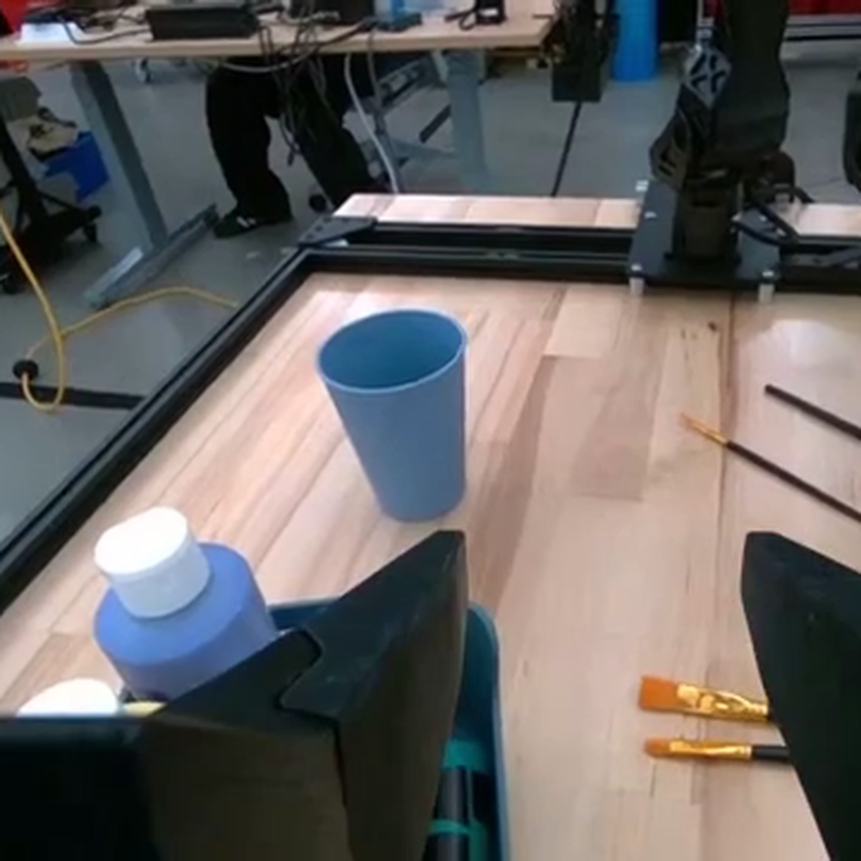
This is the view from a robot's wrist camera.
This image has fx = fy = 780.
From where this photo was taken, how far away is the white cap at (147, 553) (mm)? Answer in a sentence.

The scene depth at the white cap at (147, 553) is 230 millimeters.

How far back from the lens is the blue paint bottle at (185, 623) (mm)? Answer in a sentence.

The blue paint bottle at (185, 623) is at a depth of 235 millimeters.

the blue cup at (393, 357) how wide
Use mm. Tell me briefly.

Measured across, the blue cup at (393, 357) comes to 67 millimeters.

